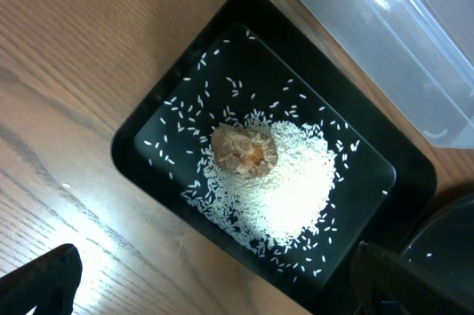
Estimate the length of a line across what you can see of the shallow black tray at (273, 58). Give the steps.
Physical size ≈ 28.2 cm
Edges: (170, 68), (400, 245)
Apparent size = √((400 − 170)² + (245 − 68)²) = 290 px
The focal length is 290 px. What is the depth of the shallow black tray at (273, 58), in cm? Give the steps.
Distance = focal length × physical size ÷ apparent size = 290 × 28.2 ÷ 290 = 28.2 cm
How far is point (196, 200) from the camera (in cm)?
27.0
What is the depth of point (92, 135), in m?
0.251
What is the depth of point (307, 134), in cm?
29.2
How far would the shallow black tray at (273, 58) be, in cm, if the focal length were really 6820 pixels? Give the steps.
Distance = focal length × physical size ÷ apparent size = 6820 × 28.2 ÷ 290 = 663.2 cm
